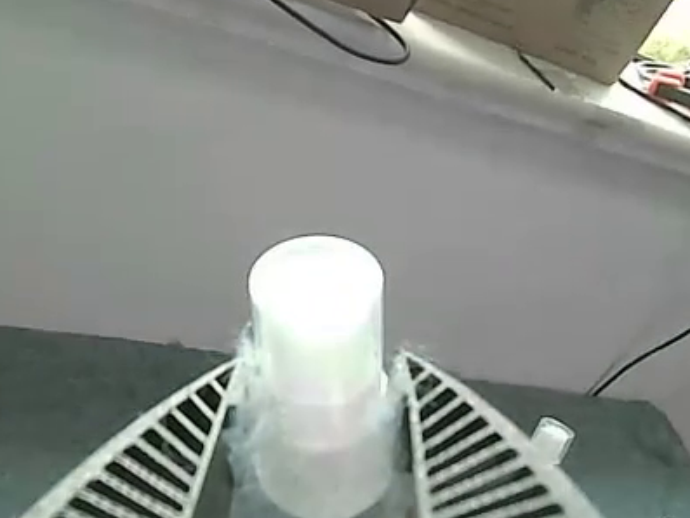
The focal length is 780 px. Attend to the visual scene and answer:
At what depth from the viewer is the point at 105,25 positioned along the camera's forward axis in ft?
1.60

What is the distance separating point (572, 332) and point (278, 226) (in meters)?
0.33

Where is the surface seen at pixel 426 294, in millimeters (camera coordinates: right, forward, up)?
(72, 706, -32)

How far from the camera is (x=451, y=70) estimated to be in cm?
55.8

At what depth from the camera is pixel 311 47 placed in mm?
524

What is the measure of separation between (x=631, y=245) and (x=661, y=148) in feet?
0.36

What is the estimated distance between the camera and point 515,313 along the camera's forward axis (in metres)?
0.75

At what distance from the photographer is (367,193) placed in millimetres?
618

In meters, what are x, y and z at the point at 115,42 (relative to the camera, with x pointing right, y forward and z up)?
(-0.147, 0.497, 0.139)

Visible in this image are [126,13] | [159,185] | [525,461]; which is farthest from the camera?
[159,185]

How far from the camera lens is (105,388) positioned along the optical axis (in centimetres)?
58.2

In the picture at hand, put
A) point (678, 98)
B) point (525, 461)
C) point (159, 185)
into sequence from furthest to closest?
point (678, 98) > point (159, 185) > point (525, 461)

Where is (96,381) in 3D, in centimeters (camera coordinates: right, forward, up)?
(-18.9, 58.8, -9.3)

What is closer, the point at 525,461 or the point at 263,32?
the point at 525,461

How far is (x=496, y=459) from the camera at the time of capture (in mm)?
106

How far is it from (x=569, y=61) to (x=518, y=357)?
0.29 meters

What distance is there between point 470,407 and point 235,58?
1.459 ft

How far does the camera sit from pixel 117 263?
23.61 inches

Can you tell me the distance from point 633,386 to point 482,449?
0.80m

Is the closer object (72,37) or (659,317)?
(72,37)

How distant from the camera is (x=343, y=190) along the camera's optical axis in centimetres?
61.0

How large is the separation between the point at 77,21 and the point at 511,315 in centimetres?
46.4

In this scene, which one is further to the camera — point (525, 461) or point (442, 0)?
point (442, 0)
